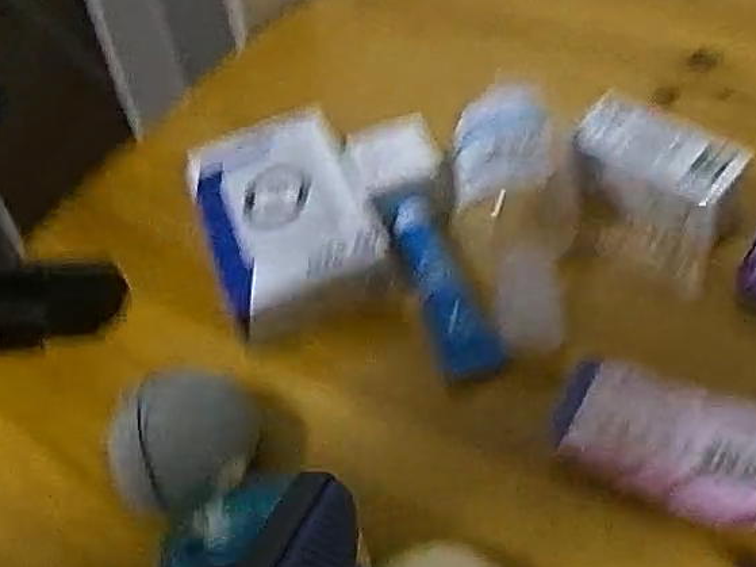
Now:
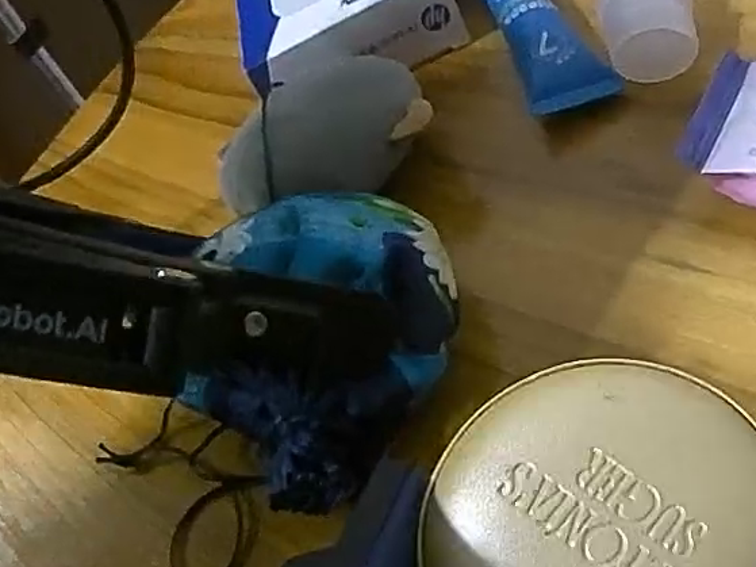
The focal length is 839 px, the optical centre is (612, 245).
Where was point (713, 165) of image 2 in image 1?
[565, 444]
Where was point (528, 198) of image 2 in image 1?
[430, 432]
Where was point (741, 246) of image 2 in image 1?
[578, 491]
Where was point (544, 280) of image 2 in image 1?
[446, 497]
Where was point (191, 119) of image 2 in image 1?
[148, 290]
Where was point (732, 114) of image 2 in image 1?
[582, 407]
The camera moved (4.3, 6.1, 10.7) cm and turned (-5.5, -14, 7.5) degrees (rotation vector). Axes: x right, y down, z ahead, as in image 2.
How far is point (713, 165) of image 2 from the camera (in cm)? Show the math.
Same point in image 1: (565, 444)
Lens distortion: small
Without the rotation = (565, 444) rotated by (5.5, 14, -7.5) degrees = (792, 354)
Disparity in y = 354 - 165 = 189 px
Pixels from centre = 354 - 245 = 109 px
Depth = (focal length · move down - pixels from centre · move ahead) / disparity = (839 · 6.1 - 109 · 10.7) / 189 = (5117.9 - 1166.3) / 189 = 3951.6 / 189 = 20.9 cm
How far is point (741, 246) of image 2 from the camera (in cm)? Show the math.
Same point in image 1: (578, 491)
Lens distortion: too large to triangulate
Depth by eye ≈ 21.0 cm
